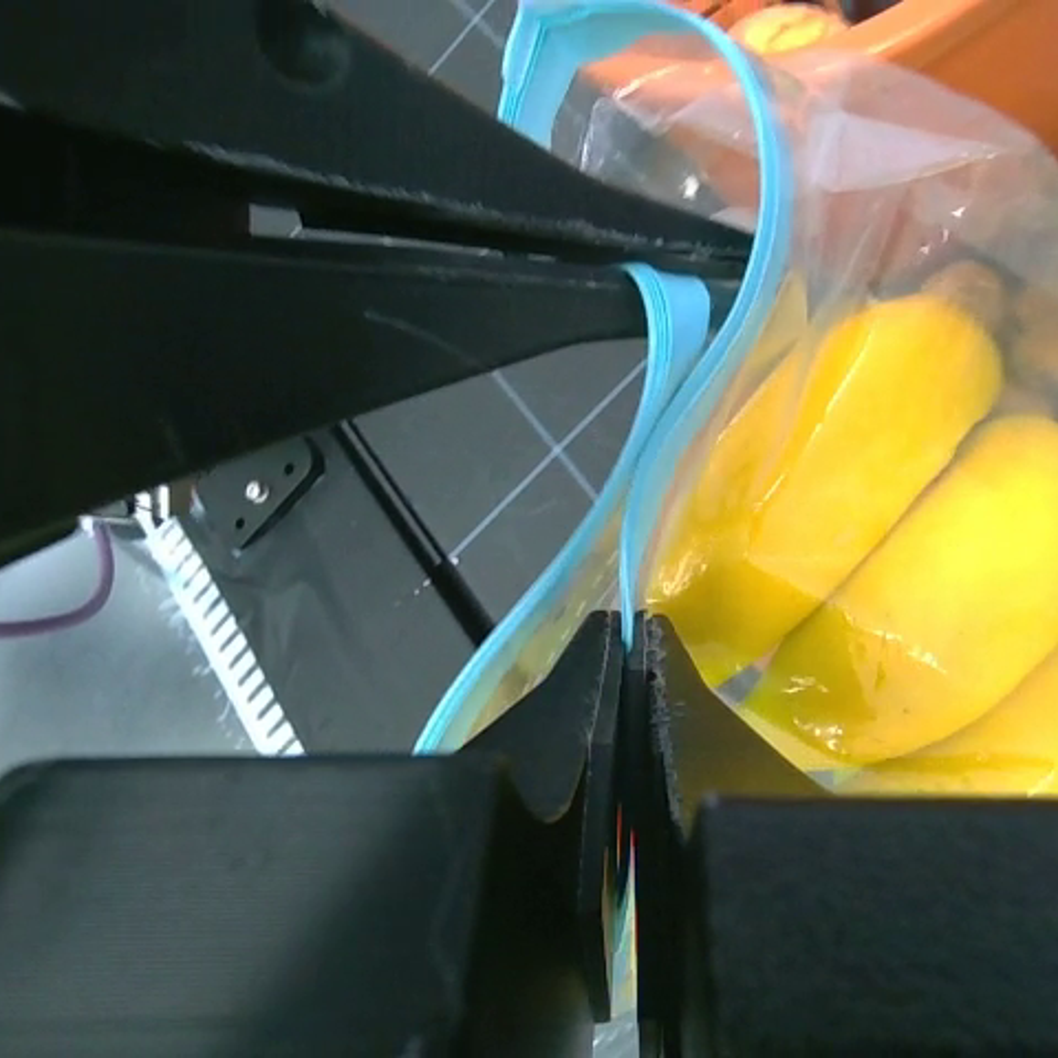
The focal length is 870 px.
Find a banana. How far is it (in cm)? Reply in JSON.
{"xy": [926, 554], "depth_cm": 14.8}
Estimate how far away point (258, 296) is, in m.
0.08
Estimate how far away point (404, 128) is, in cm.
8.5
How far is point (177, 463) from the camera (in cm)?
7.2
